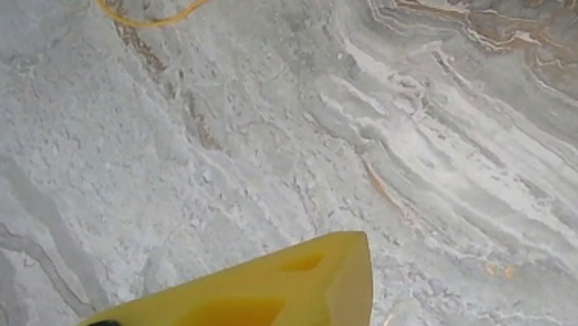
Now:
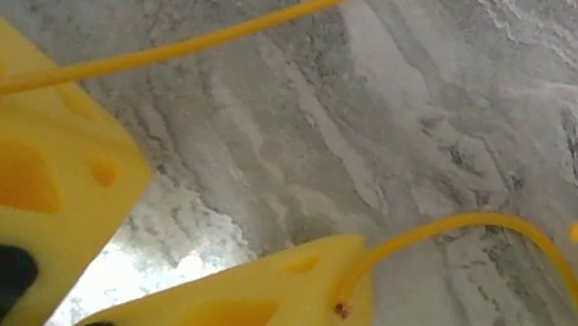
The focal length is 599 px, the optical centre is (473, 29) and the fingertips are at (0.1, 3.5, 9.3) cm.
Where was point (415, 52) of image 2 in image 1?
[378, 56]
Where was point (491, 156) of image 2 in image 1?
[415, 79]
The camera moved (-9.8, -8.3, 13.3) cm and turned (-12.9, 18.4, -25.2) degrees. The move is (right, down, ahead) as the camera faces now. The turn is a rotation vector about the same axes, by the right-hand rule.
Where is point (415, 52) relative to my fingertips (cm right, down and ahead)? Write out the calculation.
In image 1: (378, 56)
Lens distortion: small
With the camera's turn undone = (378, 56) rotated by (12.9, -18.4, 25.2) degrees = (192, -177)
Disparity in y = -177 - 52 = -229 px
Pixels from centre = -177 - 29 = -206 px
Depth = (focal length · move down - pixels from centre · move ahead) / disparity = (599 · (-8.3) - (-206) · 13.3) / (-229) = (-4971.7 - (-2739.8)) / (-229) = -2231.9 / (-229) = 9.7 cm
Right of the camera = (x - centre x) · depth / focal length = (415 - 473) · 9.7 / 599 = -0.9 cm
Down from the camera = (y - centre y) · depth / focal length = (52 - 29) · 9.7 / 599 = 0.4 cm
Offset = (right, down, depth) - fingertips = (-0.9, 0.4, 9.7) - (0.1, 3.5, 9.3) = (-1.0, -3.1, 0.4) cm
Is that point where the fingertips would close? no
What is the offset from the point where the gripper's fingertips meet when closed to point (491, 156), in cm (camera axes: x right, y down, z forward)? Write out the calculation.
In image 1: (415, 79)
Lens distortion: small
With the camera's turn undone = (415, 79) rotated by (12.9, -18.4, 25.2) degrees = (224, -133)
Disparity in y = -133 - 156 = -289 px
Pixels from centre = -133 - 29 = -162 px
Depth = (focal length · move down - pixels from centre · move ahead) / disparity = (599 · (-8.3) - (-162) · 13.3) / (-289) = (-4971.7 - (-2154.6)) / (-289) = -2817.1 / (-289) = 9.7 cm
Right of the camera = (x - centre x) · depth / focal length = (491 - 473) · 9.7 / 599 = 0.3 cm
Down from the camera = (y - centre y) · depth / focal length = (156 - 29) · 9.7 / 599 = 2.1 cm
Offset = (right, down, depth) - fingertips = (0.3, 2.1, 9.7) - (0.1, 3.5, 9.3) = (0.2, -1.4, 0.4) cm
Is that point where the fingertips would close? maybe
